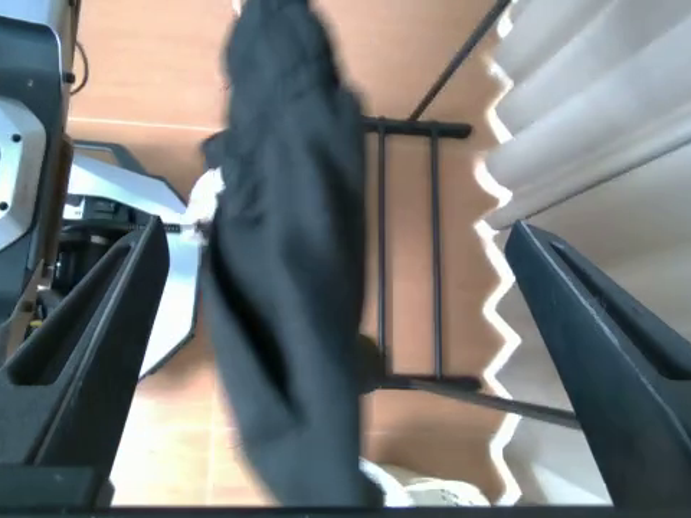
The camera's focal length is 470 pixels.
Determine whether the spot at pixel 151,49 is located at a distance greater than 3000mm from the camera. no
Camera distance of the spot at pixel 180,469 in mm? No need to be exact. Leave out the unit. 1179
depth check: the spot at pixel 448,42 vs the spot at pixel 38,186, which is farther spot at pixel 448,42
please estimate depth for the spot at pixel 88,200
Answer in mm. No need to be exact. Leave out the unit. 1008
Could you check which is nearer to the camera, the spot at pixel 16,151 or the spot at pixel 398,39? spot at pixel 16,151
